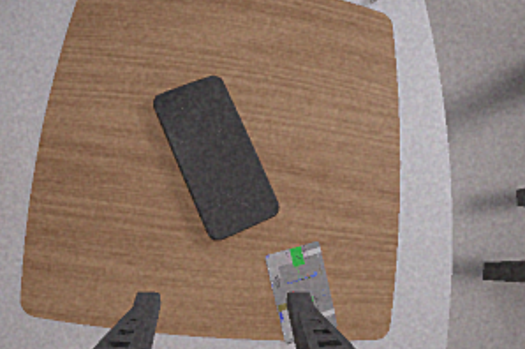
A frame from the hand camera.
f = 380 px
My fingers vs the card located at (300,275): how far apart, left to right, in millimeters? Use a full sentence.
The side-to-side move that centers the gripper on the card located at (300,275) is 70mm to the right.
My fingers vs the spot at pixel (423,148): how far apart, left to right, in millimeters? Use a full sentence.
The side-to-side move that centers the gripper on the spot at pixel (423,148) is 221mm to the right.
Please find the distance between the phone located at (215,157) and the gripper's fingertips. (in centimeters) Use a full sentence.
The Euclidean distance from the gripper fingertips to the phone located at (215,157) is 19.0cm.
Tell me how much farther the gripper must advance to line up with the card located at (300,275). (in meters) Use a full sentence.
The gripper's remaining advance to be level with the card located at (300,275) is 0.153m.
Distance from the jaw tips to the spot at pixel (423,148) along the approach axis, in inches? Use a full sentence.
The gripper's remaining advance to be level with the spot at pixel (423,148) is 9.4in.
